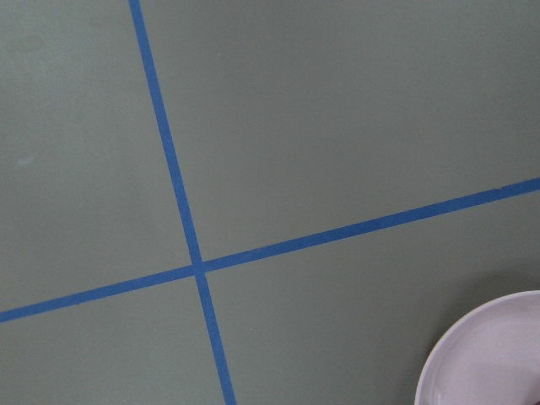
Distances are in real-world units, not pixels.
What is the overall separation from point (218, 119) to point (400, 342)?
0.837 feet

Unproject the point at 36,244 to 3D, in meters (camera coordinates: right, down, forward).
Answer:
(-0.227, 0.039, 0.380)

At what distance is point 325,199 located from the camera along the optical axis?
0.347m

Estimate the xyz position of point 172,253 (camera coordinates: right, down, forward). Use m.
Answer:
(-0.090, 0.046, 0.364)

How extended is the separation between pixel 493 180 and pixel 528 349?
0.142 metres

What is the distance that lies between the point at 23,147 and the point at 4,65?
8.5cm

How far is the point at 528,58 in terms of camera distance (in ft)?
1.077

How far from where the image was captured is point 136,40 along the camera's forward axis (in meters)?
0.370

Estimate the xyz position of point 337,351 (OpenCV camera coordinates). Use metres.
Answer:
(0.059, 0.130, 0.345)

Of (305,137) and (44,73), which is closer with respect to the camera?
(305,137)

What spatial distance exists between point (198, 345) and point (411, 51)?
323 millimetres

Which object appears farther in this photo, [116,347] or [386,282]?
[116,347]

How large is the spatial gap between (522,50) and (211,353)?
1.242 feet

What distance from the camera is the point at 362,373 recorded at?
13.47 inches

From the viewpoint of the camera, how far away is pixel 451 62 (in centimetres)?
33.6

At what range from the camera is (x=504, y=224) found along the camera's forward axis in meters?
0.329

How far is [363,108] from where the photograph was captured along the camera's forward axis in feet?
1.130

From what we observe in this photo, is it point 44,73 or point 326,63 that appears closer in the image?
point 326,63

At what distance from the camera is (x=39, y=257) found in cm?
37.9

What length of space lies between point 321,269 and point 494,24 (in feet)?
0.843

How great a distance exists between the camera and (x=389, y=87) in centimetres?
34.2
